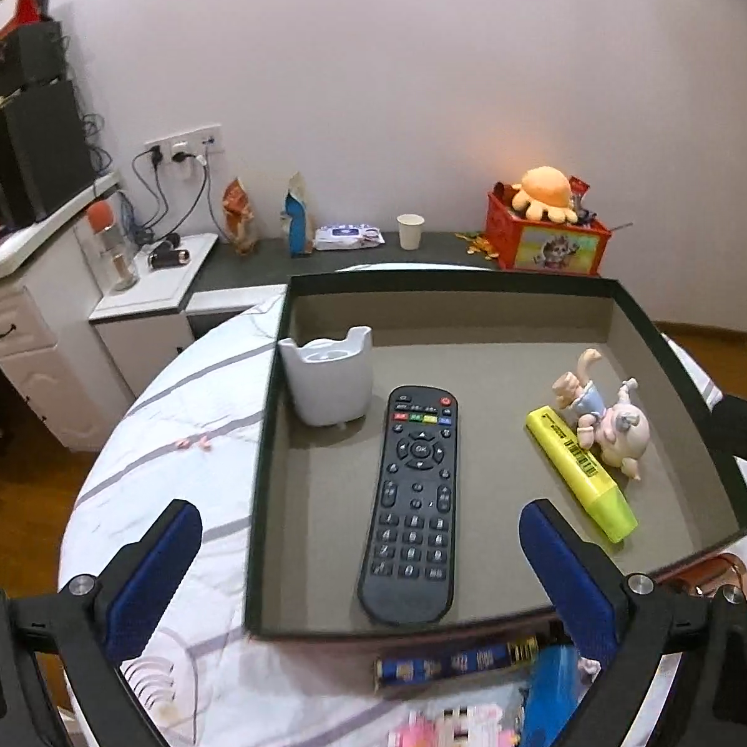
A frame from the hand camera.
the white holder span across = 50 millimetres.
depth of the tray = 203 millimetres.
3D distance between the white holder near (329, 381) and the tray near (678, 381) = 246 millimetres.
